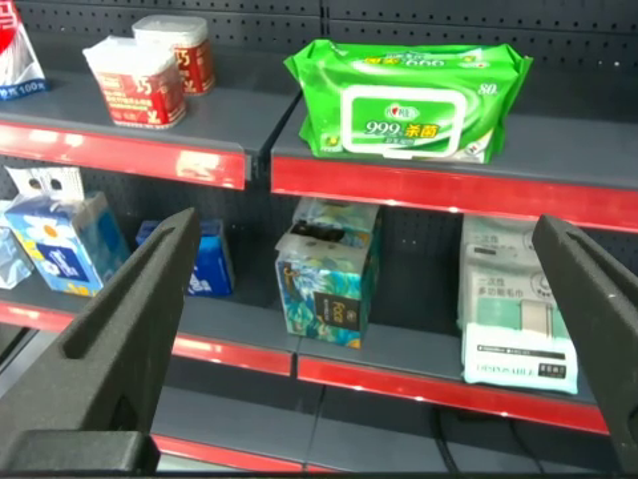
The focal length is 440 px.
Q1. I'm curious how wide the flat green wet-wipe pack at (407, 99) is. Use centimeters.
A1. roughly 10.9 cm

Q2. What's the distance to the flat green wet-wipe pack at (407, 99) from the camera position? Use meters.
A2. roughly 0.402 m

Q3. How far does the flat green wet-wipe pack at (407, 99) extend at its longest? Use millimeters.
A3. roughly 196 mm

